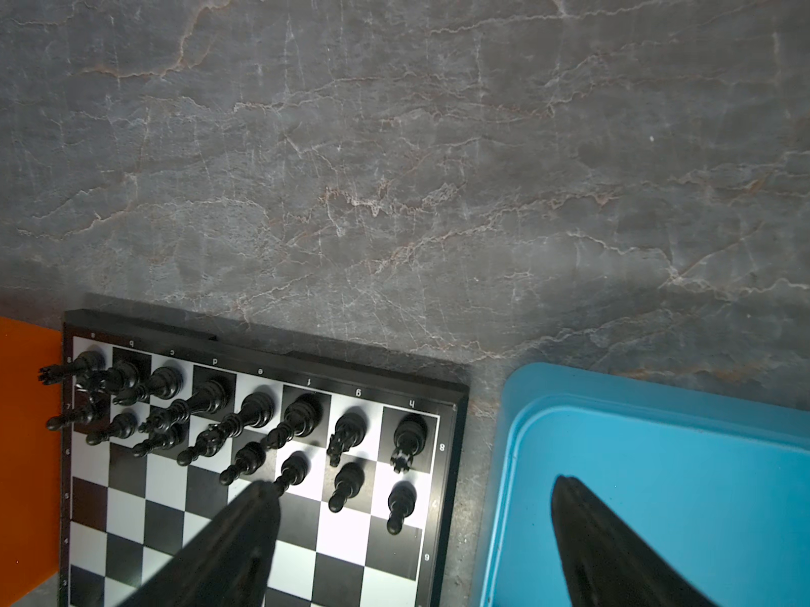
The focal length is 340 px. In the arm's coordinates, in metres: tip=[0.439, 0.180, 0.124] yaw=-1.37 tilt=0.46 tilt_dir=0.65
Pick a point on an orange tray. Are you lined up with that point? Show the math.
Orange tray: pixel (17, 447)
Going straight down, the gripper lands at: (446, 387)
Offset right in the image ≈ -0.296 m
Offset up in the image ≈ -0.052 m
Image right, in the arm's axes = (cos(yaw), sin(yaw)) = (cos(-1.37), sin(-1.37)) = (0.199, -0.980)
Image up, in the arm's axes = (-sin(yaw), cos(yaw)) = (0.980, 0.199)
Move = offset right · image right + offset up · image up = -0.296 · (0.199, -0.980) + (-0.052) · (0.980, 0.199) = (-0.110, 0.280) m
Target = tip + move = (0.439, 0.180) + (-0.110, 0.280) = (0.329, 0.460) m
Distance to move = √((-0.110)² + 0.280²) = 0.301 m
Lined up (within 0.02 m)? 0.301 ≥ 0.02, so no
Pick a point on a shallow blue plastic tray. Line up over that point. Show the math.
Shallow blue plastic tray: pixel (763, 494)
Going straight down, the gripper lands at: (446, 387)
Offset right in the image ≈ 0.161 m
Offset up in the image ≈ -0.046 m
Image right, in the arm's axes = (cos(yaw), sin(yaw)) = (cos(-1.37), sin(-1.37)) = (0.199, -0.980)
Image up, in the arm's axes = (-sin(yaw), cos(yaw)) = (0.980, 0.199)
Move = offset right · image right + offset up · image up = 0.161 · (0.199, -0.980) + (-0.046) · (0.980, 0.199) = (-0.013, -0.167) m
Target = tip + move = (0.439, 0.180) + (-0.013, -0.167) = (0.426, 0.013) m
Distance to move = √((-0.013)² + (-0.167)²) = 0.168 m
Lined up already (within 0.02 m)? 0.168 ≥ 0.02, so no
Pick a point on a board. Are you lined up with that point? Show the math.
Board: pixel (138, 504)
Going straight down, the gripper lands at: (446, 387)
Offset right in the image ≈ -0.208 m
Offset up in the image ≈ -0.086 m
Image right, in the arm's axes = (cos(yaw), sin(yaw)) = (cos(-1.37), sin(-1.37)) = (0.199, -0.980)
Image up, in the arm's axes = (-sin(yaw), cos(yaw)) = (0.980, 0.199)
Move = offset right · image right + offset up · image up = -0.208 · (0.199, -0.980) + (-0.086) · (0.980, 0.199) = (-0.126, 0.187) m
Target = tip + move = (0.439, 0.180) + (-0.126, 0.187) = (0.313, 0.367) m
Distance to move = √((-0.126)² + 0.187²) = 0.225 m
Lined up (within 0.02 m)? 0.225 ≥ 0.02, so no
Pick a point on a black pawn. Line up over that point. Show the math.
Black pawn: pixel (348, 481)
Going straight down, the gripper lands at: (446, 387)
Offset right in the image ≈ -0.054 m
Offset up in the image ≈ -0.050 m
Image right, in the arm's axes = (cos(yaw), sin(yaw)) = (cos(-1.37), sin(-1.37)) = (0.199, -0.980)
Image up, in the arm's axes = (-sin(yaw), cos(yaw)) = (0.980, 0.199)
Move = offset right · image right + offset up · image up = -0.054 · (0.199, -0.980) + (-0.050) · (0.980, 0.199) = (-0.060, 0.043) m
Target = tip + move = (0.439, 0.180) + (-0.060, 0.043) = (0.379, 0.223) m
Distance to move = √((-0.060)² + 0.043²) = 0.074 m
Lined up already (within 0.02 m)? 0.074 ≥ 0.02, so no
